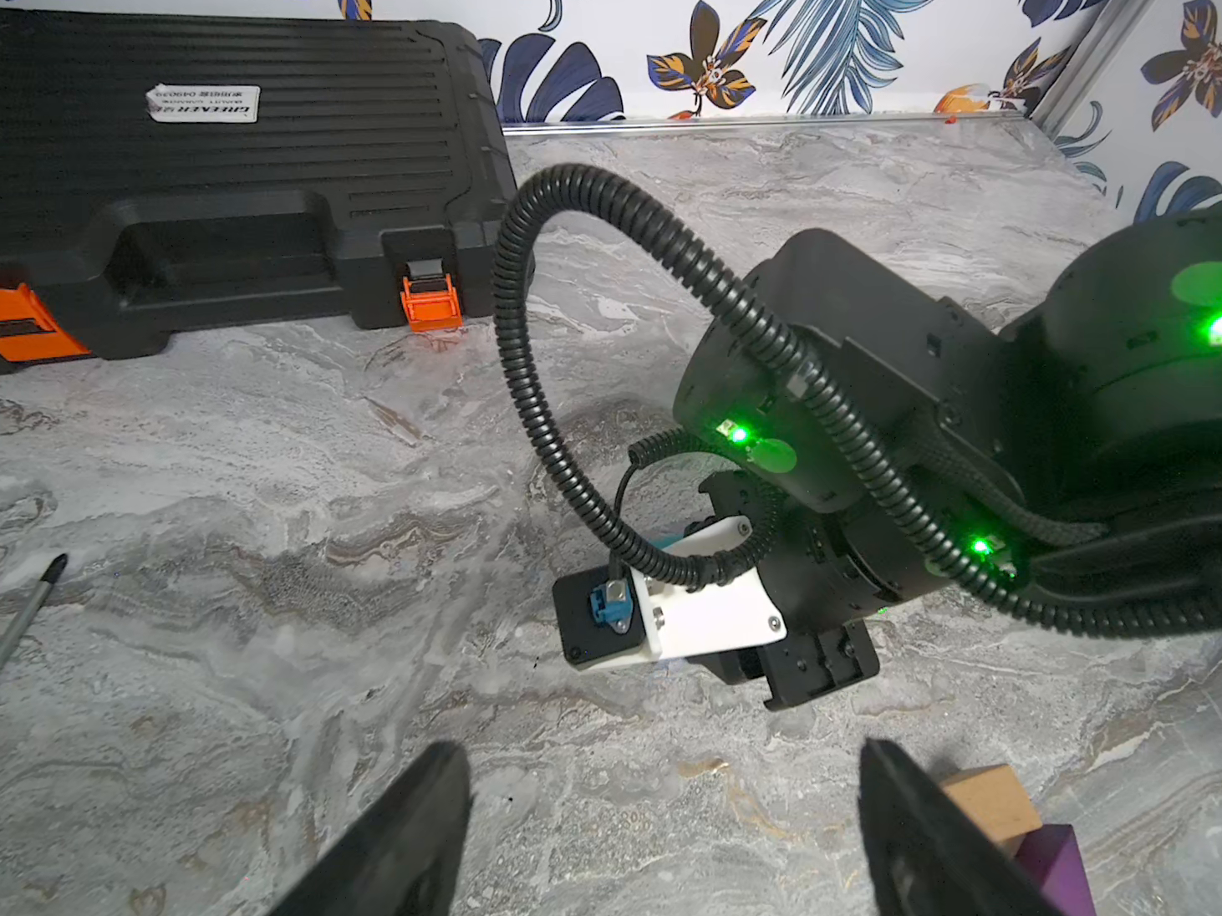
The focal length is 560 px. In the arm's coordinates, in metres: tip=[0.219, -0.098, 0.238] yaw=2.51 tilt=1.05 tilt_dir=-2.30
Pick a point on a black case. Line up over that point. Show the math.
Black case: pixel (162, 227)
Where the gripper would land: (589, 821)
Gap right in the image ≈ -0.285 m
Gap up in the image ≈ 0.290 m
Image right, in the arm's axes = (cos(yaw), sin(yaw)) = (cos(2.51), sin(2.51)) = (-0.807, 0.590)
Image up, in the arm's axes = (-sin(yaw), cos(yaw)) = (-0.590, -0.807)
Move = gap right × image right + gap up × image up = -0.285 × (-0.807, 0.590) + 0.290 × (-0.590, -0.807) = (0.059, -0.402) m
New position = tip + move = (0.219, -0.098) + (0.059, -0.402) = (0.278, -0.500) m
Distance to move = √(0.059² + (-0.402)²) = 0.406 m
Lined up already (within 0.02 m)? 0.406 ≥ 0.02, so no
